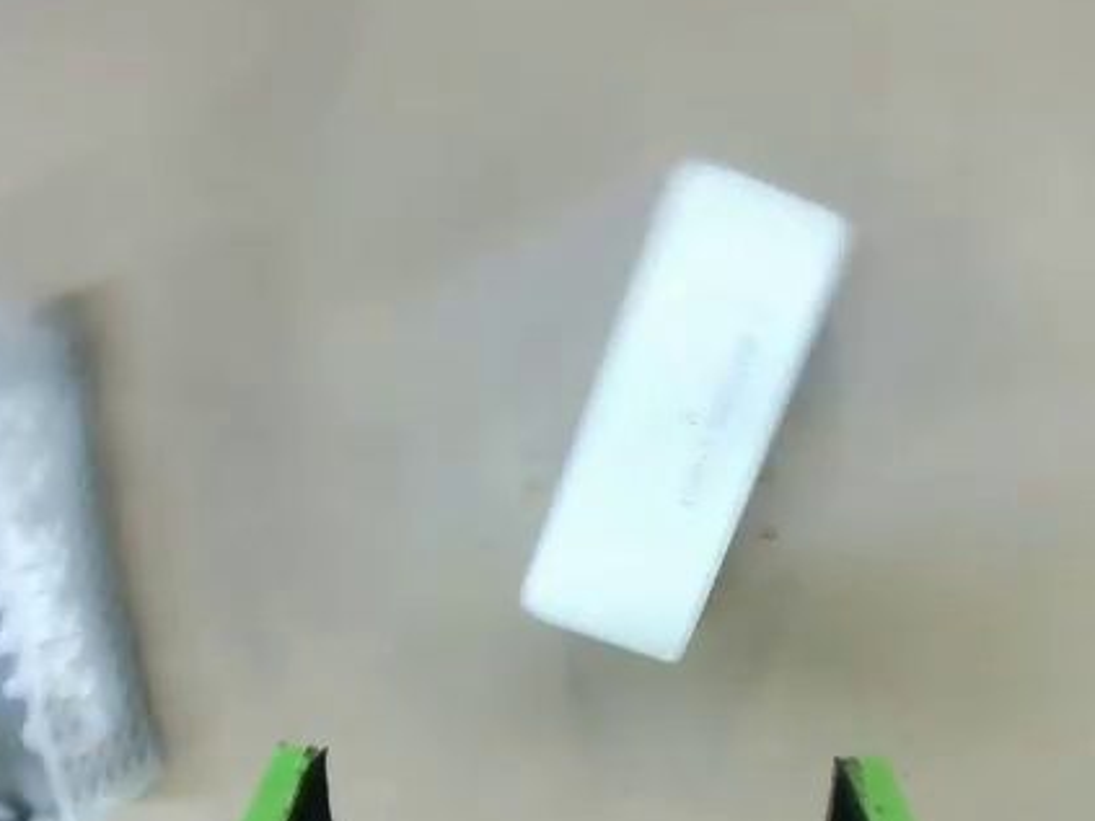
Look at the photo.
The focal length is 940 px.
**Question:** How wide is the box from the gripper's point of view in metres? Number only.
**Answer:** 0.048

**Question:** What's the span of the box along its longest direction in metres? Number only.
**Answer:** 0.128

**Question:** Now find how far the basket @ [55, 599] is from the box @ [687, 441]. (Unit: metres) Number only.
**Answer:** 0.243

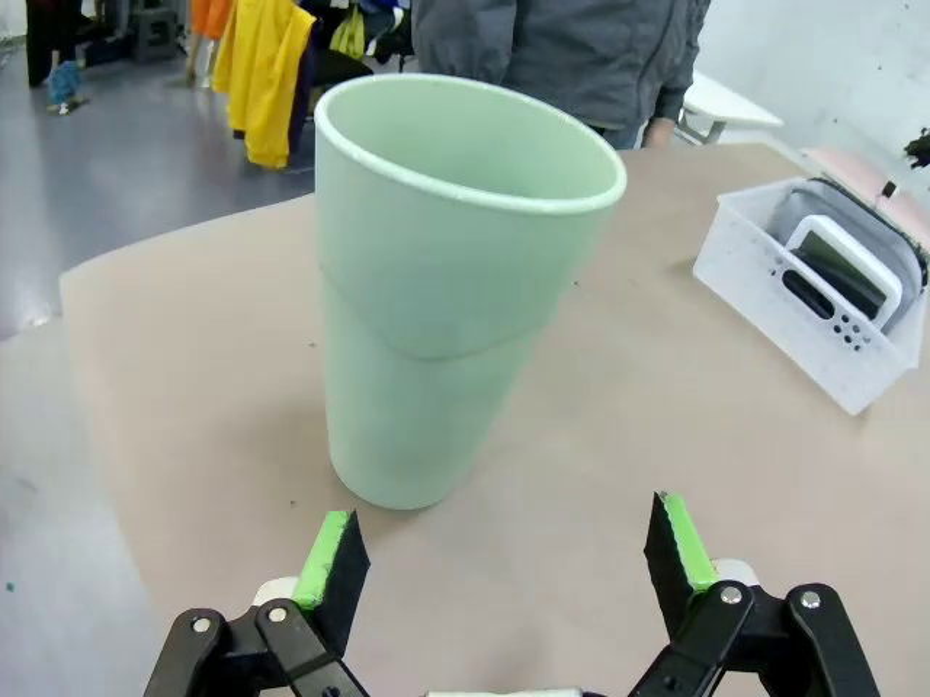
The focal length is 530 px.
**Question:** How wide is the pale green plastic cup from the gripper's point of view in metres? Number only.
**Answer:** 0.071

